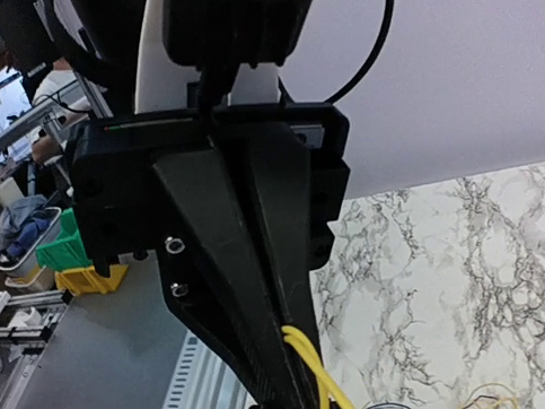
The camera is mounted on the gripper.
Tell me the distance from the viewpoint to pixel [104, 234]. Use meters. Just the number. 0.129
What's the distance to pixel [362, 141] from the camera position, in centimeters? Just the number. 73.0
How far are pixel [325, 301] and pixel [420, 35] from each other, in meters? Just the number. 0.466
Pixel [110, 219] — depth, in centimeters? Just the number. 12.4
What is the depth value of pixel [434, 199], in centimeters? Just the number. 63.7
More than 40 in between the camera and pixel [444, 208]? No
